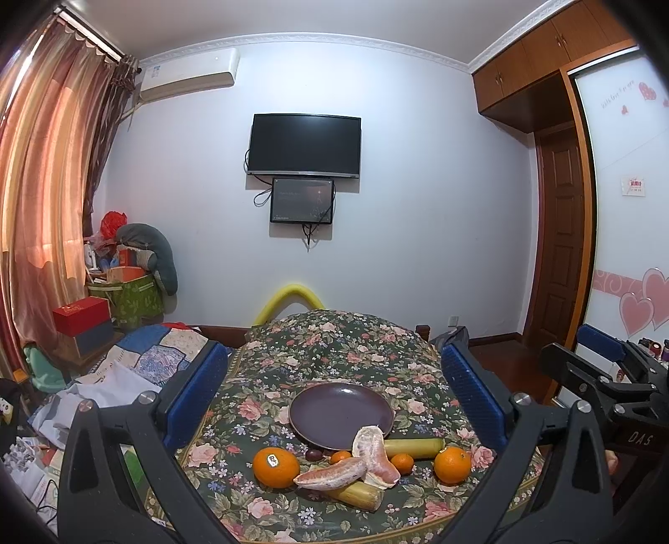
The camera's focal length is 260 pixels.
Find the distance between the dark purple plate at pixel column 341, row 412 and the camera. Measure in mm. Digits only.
448

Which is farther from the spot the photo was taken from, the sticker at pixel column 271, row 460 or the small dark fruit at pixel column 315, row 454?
small dark fruit

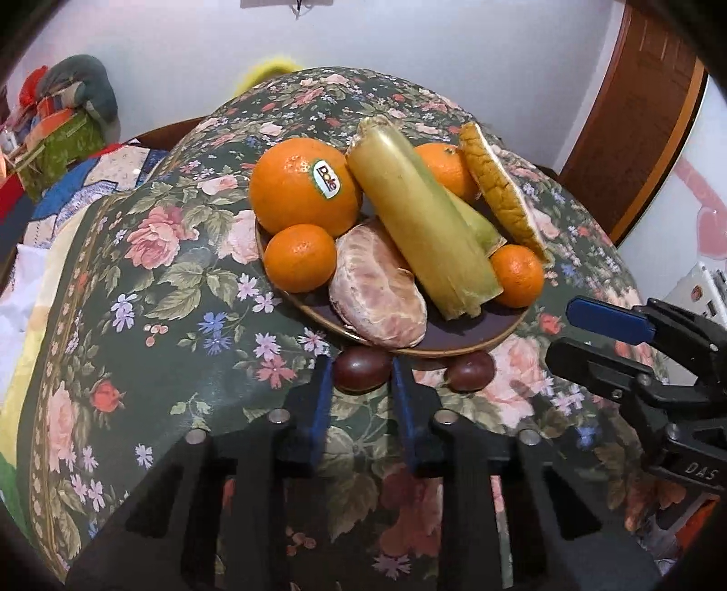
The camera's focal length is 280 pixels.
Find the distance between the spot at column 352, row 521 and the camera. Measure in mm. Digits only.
82

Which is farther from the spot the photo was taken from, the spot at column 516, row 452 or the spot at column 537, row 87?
spot at column 537, row 87

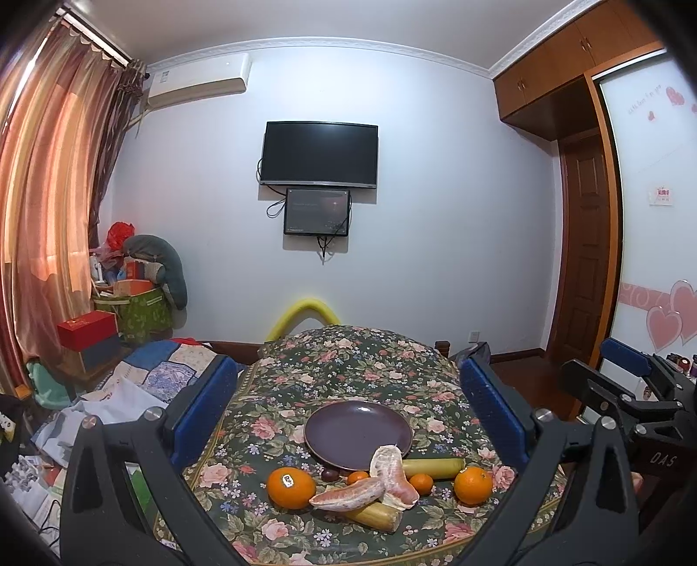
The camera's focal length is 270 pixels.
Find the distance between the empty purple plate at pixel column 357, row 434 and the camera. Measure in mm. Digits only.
440

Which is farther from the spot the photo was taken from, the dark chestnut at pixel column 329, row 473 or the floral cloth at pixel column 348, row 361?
floral cloth

